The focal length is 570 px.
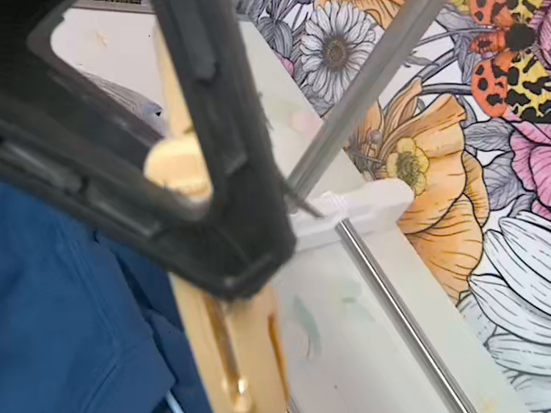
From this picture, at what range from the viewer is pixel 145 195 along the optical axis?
8.8 cm

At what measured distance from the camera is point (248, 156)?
0.275 feet

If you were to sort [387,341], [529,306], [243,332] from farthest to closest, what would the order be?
[529,306] > [387,341] > [243,332]

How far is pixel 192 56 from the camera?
3.01 inches

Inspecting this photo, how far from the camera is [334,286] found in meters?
0.55

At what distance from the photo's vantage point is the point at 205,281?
92 millimetres

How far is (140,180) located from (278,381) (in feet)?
0.14

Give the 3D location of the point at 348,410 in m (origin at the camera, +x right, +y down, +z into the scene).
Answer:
(0.056, 0.148, 0.471)

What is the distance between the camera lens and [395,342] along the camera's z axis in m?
0.54

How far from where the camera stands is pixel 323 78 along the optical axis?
0.73 m

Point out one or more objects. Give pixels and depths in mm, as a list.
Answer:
- peach clothespin [240, 369]: 106 mm

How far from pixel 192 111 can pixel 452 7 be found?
57.2cm

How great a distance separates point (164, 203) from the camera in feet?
0.29

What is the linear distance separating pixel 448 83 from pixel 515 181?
0.382ft

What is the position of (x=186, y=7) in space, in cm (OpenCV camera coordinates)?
(-1.2, -2.5, 7.4)

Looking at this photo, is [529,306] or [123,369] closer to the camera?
[123,369]

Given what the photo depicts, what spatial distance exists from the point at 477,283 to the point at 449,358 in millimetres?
91

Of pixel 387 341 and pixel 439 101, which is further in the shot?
pixel 439 101
